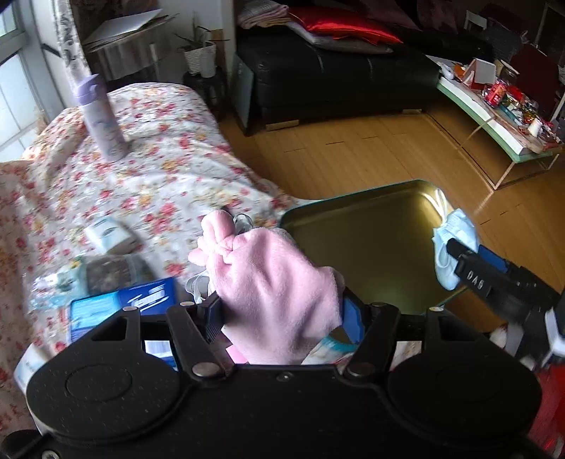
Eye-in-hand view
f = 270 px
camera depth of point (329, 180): 927 mm.
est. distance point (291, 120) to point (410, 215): 817 mm.
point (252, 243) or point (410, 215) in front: Point (252, 243).
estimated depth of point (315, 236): 364 mm.
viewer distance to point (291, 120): 1056 mm.
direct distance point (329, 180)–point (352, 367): 906 mm.
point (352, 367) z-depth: 58 mm.
